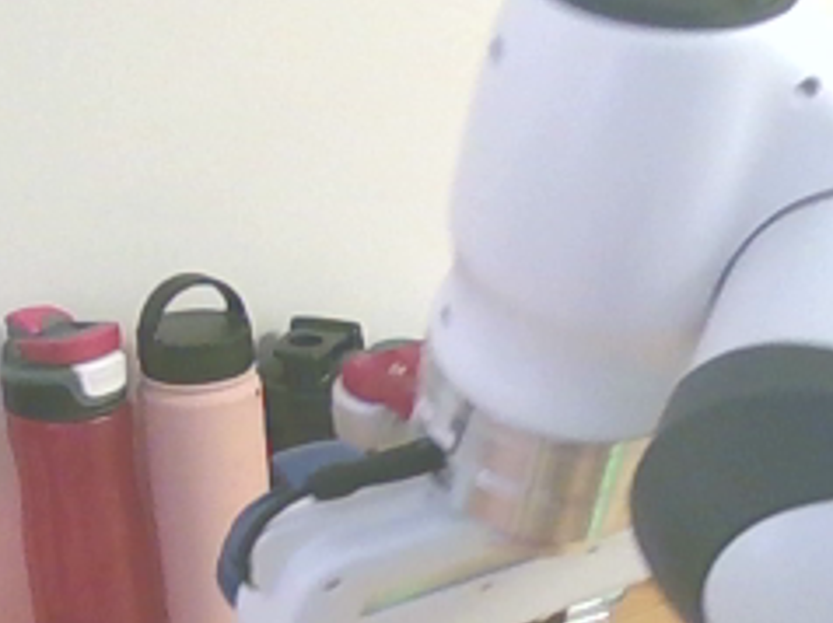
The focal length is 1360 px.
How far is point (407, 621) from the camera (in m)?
0.469
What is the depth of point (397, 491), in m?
0.438
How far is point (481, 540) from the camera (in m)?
0.458
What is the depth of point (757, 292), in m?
0.346
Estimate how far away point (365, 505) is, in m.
0.434
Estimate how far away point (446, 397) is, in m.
0.420
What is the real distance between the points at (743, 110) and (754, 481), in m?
0.103
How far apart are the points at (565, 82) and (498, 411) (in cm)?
10.5
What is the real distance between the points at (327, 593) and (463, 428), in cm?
6.9
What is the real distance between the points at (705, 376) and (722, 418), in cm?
2.6
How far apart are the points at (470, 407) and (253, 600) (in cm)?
10.4
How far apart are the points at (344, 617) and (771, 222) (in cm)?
18.9
